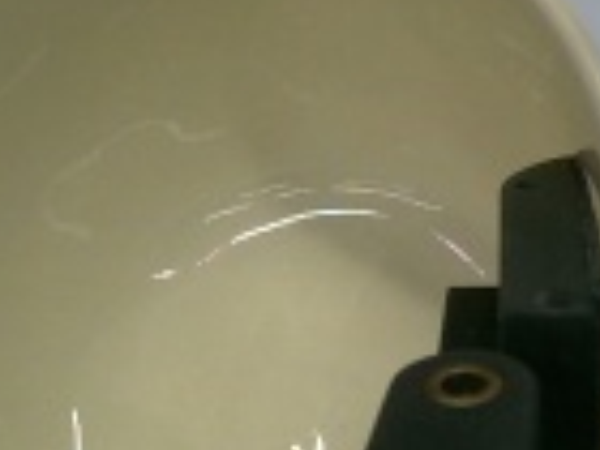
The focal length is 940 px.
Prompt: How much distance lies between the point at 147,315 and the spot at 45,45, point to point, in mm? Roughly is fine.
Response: 54 mm

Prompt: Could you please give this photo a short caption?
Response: Gripper beside a shiny, scuffed surface

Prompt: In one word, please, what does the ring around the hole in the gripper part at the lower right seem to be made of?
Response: Brass

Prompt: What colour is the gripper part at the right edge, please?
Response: Black

